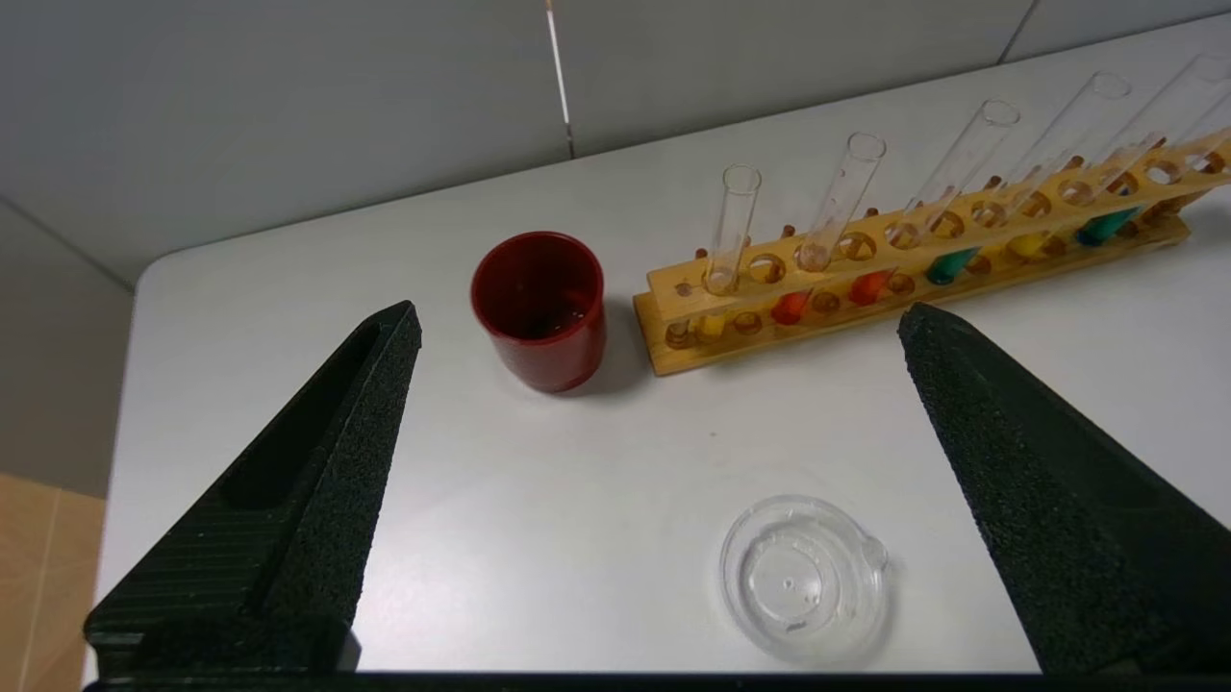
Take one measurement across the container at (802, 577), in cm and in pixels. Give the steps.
Physical span ≈ 10.1 cm
Edge pixels: (721, 582), (889, 582)
Apparent span = 889 - 721 = 168 px
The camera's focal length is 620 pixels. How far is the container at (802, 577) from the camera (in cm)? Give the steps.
Distance = focal length · physical span / apparent span = 620 · 10.1 / 168 = 37.3 cm
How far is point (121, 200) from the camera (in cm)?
47.1
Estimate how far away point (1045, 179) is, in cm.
38.6
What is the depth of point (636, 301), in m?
0.455
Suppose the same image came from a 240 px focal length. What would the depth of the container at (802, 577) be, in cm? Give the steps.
Distance = focal length · physical span / apparent span = 240 · 10.1 / 168 = 14.4 cm
